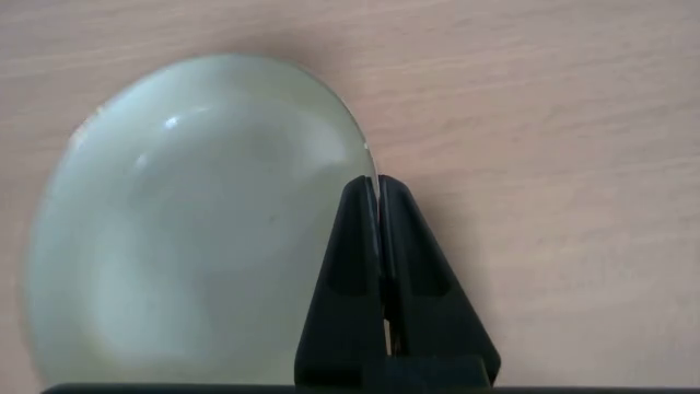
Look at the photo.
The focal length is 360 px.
Camera-to-spot at pixel (622, 106) range? Give it in centimetres. Reply in plain English. The depth of the spot at pixel (622, 106) is 17.1 centimeters.
i need the depth for the spot at pixel (125, 276)
Give it in centimetres. Reply in plain English. The z-distance from the camera to the spot at pixel (125, 276) is 16.8 centimeters.
Please report the distance between the lens and the spot at pixel (81, 204). Give it in centimetres. Reply in plain English. From the viewpoint of this photo, the spot at pixel (81, 204) is 17.2 centimeters away.
Let me know the depth of the spot at pixel (62, 297). Give it in centimetres. Reply in plain English. The z-distance from the camera to the spot at pixel (62, 297) is 16.1 centimeters.
In terms of depth, which comes first from the camera: the spot at pixel (178, 72) or the spot at pixel (515, 268)? Reply in plain English. For the spot at pixel (178, 72) versus the spot at pixel (515, 268), closer to the camera is the spot at pixel (515, 268).
